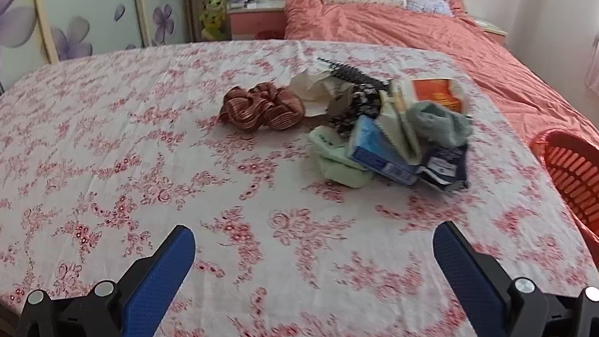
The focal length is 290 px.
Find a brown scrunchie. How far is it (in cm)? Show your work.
Pixel: (262, 111)
Opposite edges: (220, 111), (303, 103)
Span in pixels = sqrt((303 - 220)**2 + (111 - 103)**2) = 83 px
Actual span ~ 9.8 cm
Distance from the camera = focal length * actual span / span in pixels = 290 * 9.8 / 83 = 34.2 cm
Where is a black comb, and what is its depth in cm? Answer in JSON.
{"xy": [354, 73], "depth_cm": 37.0}
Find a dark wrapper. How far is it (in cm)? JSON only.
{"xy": [444, 165], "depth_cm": 26.6}
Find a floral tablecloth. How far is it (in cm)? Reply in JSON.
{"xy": [176, 175], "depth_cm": 27.0}
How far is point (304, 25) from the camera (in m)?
1.489
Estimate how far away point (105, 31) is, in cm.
106.4
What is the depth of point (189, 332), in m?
0.156
